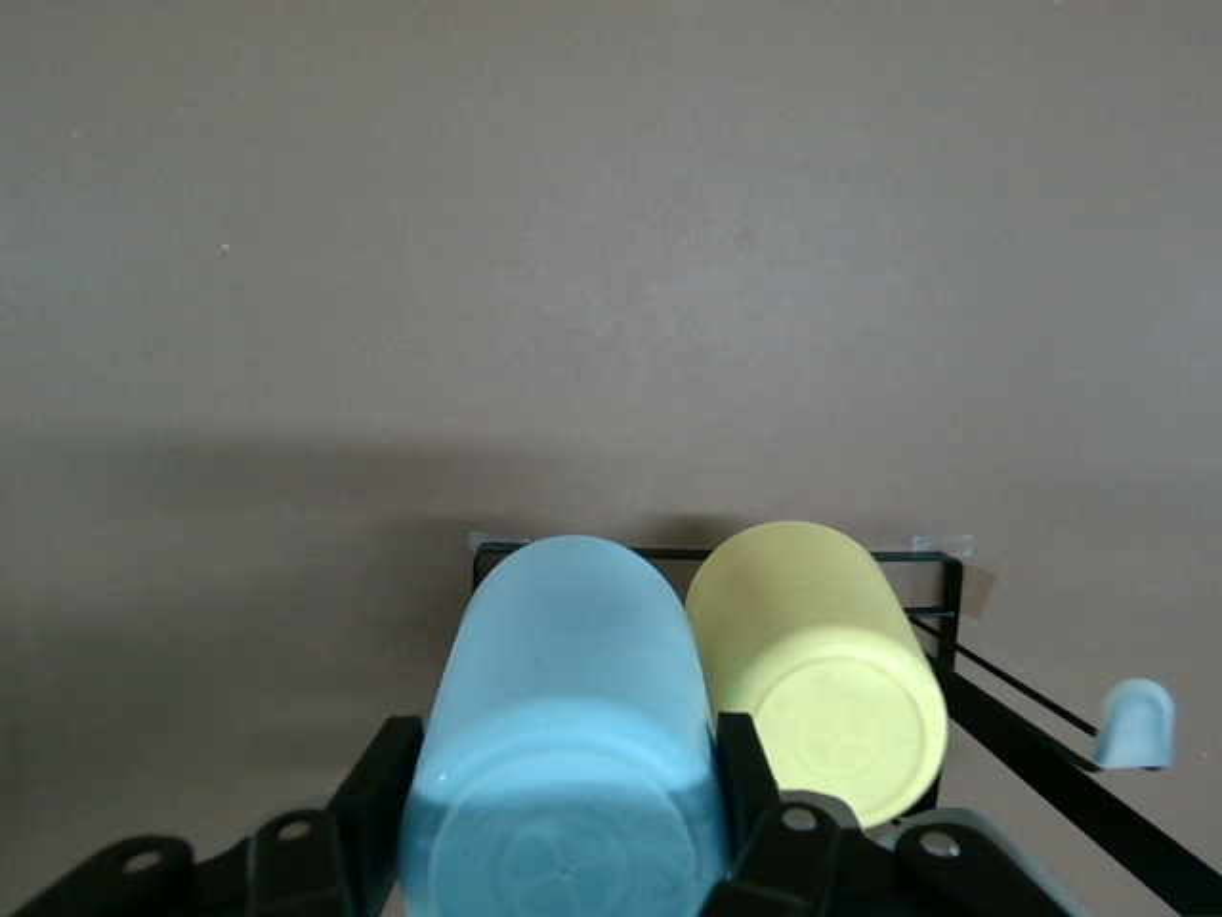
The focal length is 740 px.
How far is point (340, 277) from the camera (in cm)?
30.9
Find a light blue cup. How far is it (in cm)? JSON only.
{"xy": [566, 801], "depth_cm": 11.8}
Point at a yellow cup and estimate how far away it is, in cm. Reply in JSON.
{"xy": [808, 648], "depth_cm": 18.4}
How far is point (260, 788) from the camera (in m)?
0.334
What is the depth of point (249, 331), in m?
0.308
